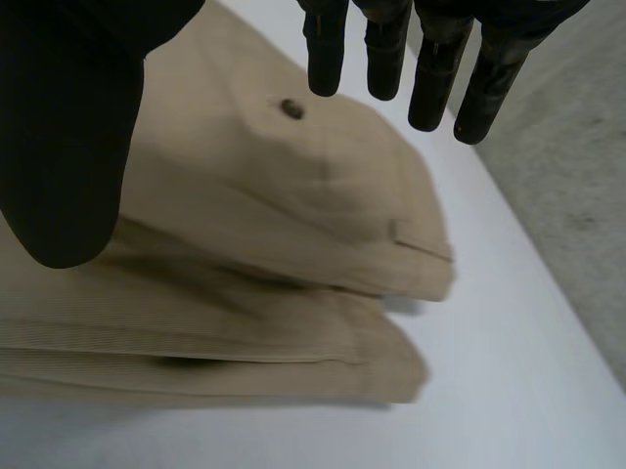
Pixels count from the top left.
1. How far is point (557, 453) from where the picture was taken?
Seen from the camera, point (557, 453) lies at a depth of 31 cm.
2. Compute the norm of the vector from point (557, 453) to point (54, 408).
The distance separating point (557, 453) and point (54, 408) is roughly 37 cm.
3. More than 77 cm between the camera and point (486, 348)? True or false?
false
4. Could you work out the distance between point (480, 374) and point (486, 348)?
A straight line from point (480, 374) to point (486, 348) would be 4 cm long.
5. Work out how far point (602, 453) is from the camera's viewpoint.
The scene depth at point (602, 453) is 37 cm.
6. Could you estimate how far point (54, 408) is from the camera?
Measured from the camera, point (54, 408) is 12 cm away.
